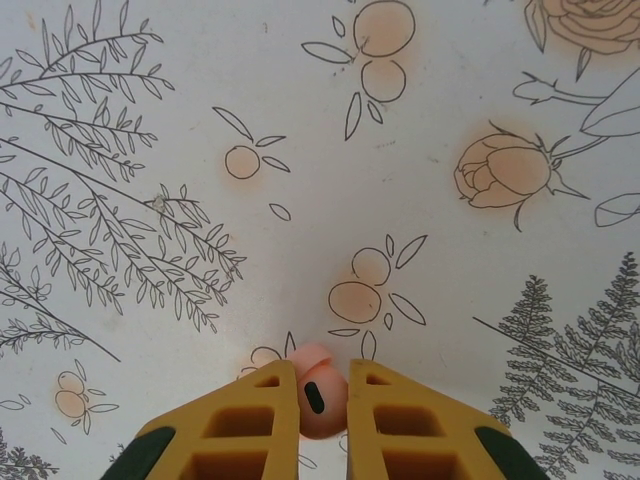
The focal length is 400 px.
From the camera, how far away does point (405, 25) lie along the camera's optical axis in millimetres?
80

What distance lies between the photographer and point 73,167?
101mm

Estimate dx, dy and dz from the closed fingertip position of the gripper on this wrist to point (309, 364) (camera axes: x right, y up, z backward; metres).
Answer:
(-0.003, 0.004, -0.001)

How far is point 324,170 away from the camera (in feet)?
0.296

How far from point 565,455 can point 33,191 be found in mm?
153

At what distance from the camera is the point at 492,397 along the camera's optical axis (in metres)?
0.097

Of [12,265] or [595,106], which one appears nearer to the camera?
[595,106]

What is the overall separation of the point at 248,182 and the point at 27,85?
61 mm

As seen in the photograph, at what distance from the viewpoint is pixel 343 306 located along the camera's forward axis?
0.098 metres

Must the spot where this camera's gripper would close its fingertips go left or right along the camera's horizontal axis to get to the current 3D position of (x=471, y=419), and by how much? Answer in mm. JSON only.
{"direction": "right", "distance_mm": 25}

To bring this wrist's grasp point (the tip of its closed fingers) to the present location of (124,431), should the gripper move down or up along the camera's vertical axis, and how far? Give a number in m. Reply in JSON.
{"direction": "down", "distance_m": 0.025}

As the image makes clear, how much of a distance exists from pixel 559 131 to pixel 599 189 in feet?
0.049

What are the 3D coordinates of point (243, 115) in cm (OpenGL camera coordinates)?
(-1.8, 2.8, -9.0)

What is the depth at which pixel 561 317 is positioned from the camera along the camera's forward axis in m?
0.089

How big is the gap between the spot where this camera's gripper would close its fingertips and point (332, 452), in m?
0.029

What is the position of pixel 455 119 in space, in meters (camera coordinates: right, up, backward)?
(0.028, 0.025, -0.083)

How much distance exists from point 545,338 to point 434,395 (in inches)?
1.41

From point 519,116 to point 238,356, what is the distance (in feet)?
0.292

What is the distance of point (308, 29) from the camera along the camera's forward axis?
8.4 centimetres

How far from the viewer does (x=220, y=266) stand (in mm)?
101

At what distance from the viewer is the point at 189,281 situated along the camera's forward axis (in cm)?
10.3

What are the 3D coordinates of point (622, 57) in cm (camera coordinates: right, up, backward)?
(5.8, 3.5, -7.5)

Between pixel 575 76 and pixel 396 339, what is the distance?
0.068 meters

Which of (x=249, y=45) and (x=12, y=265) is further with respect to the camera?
(x=12, y=265)

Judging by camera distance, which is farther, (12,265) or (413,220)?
(12,265)
